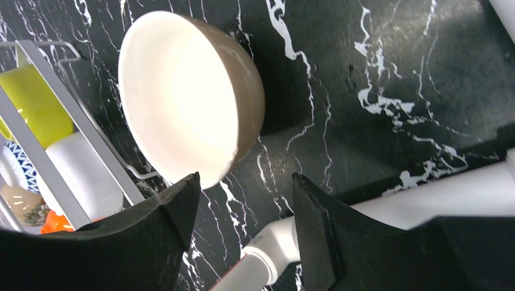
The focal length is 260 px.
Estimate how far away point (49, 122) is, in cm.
30.1
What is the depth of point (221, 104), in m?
0.21
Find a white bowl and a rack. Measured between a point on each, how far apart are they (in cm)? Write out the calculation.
White bowl: at (192, 93), depth ≈ 21.4 cm
Rack: at (29, 56), depth ≈ 30.3 cm
Offset across the image ≈ 22.1 cm
Depth offset = 30.3 - 21.4 = 8.9 cm
Distance = √(offset across the image² + depth offset²) = √(22.1² + 8.9²) = 23.8 cm
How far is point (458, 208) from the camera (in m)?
0.13
